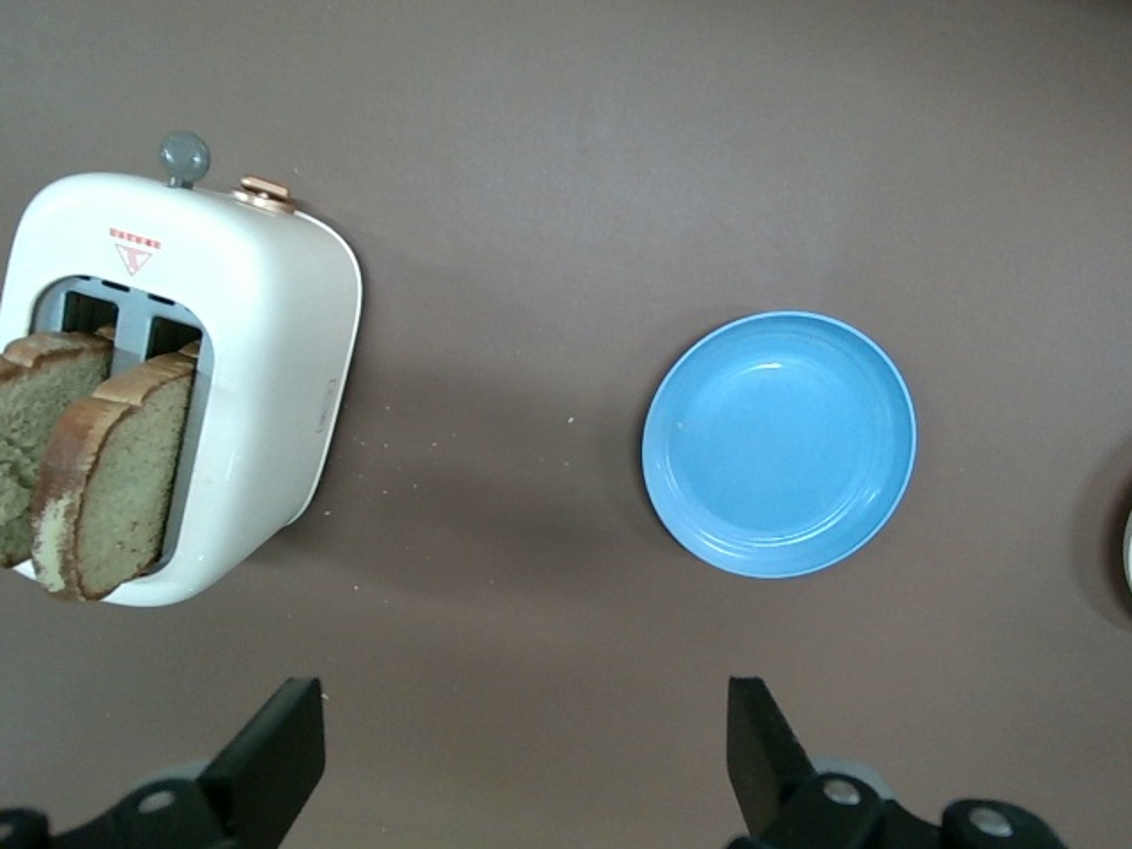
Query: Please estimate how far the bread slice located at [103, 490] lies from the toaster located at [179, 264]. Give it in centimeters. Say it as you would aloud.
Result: eleven centimetres
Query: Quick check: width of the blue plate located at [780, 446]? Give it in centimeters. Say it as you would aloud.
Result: twenty centimetres
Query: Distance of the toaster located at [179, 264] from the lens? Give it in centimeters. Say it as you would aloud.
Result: thirty-three centimetres
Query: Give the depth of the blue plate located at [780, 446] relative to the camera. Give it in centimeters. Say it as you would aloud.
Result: fifty-two centimetres
